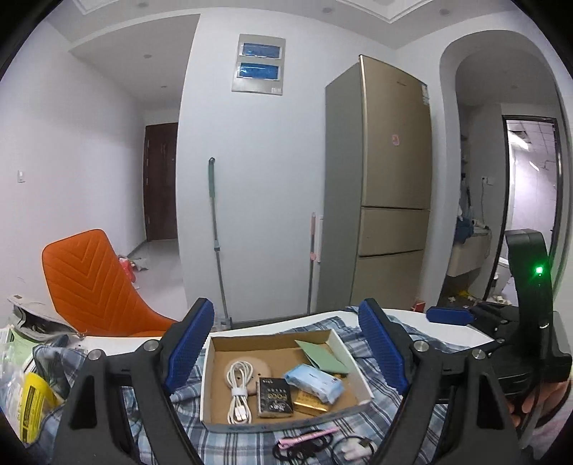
proximity winner the spot at column 449, row 331 vs the spot at column 368, row 114: The spot at column 449, row 331
nearer the camera, the spot at column 109, row 223 or the spot at column 286, row 247: The spot at column 286, row 247
measured distance the spot at column 368, row 114 to the spot at column 449, row 331: 3.1 feet
less depth (the spot at column 173, row 257 vs the spot at column 323, row 205): The spot at column 323, row 205
depth reading for the spot at column 163, row 192: 11.1 feet
the spot at column 163, row 192 to the spot at column 109, row 223 straight line: 4.6 feet
